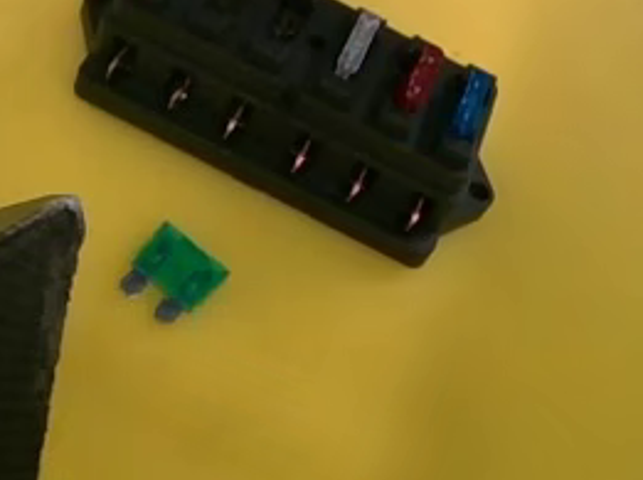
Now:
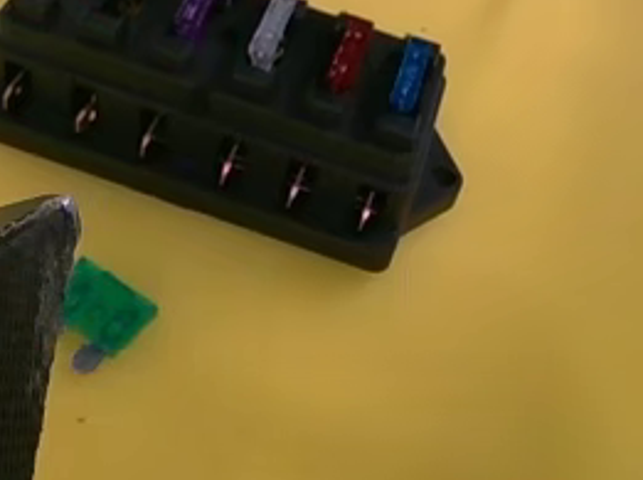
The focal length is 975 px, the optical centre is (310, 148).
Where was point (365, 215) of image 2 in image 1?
[414, 218]
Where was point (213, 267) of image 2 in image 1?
[275, 245]
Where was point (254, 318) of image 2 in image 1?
[310, 294]
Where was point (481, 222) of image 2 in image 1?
[508, 235]
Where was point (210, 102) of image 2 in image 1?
[297, 101]
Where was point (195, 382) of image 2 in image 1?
[260, 343]
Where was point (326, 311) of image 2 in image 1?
[371, 294]
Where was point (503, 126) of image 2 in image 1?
[524, 151]
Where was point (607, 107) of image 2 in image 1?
[611, 144]
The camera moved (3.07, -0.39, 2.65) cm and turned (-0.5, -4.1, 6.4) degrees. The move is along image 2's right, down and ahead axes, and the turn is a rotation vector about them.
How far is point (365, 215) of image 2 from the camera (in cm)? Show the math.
Same point in image 1: (414, 218)
Lens distortion: small
Corrected for the turn = (414, 218) rotated by (0.5, 4.1, -6.4) degrees = (492, 194)
Parallax in x = 492 − 365 = 127 px
Pixels from centre = 492 − 310 = 182 px
Depth = (focal length × move right − pixels from centre × move ahead) ÷ parallax = (975 × 3.07 − 182 × 2.65) ÷ 127 = (2993.25 − 482.3) ÷ 127 = 2510.95 ÷ 127 = 19.8 cm
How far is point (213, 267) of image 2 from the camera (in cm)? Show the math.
Same point in image 1: (275, 245)
Lens distortion: small
Corrected for the turn = (275, 245) rotated by (0.5, 4.1, -6.4) degrees = (355, 236)
Parallax in x = 355 − 213 = 142 px
Pixels from centre = 355 − 310 = 45 px
Depth = (focal length × move right − pixels from centre × move ahead) ÷ parallax = (975 × 3.07 − 45 × 2.65) ÷ 142 = (2993.25 − 119.25) ÷ 142 = 2874 ÷ 142 = 20.2 cm
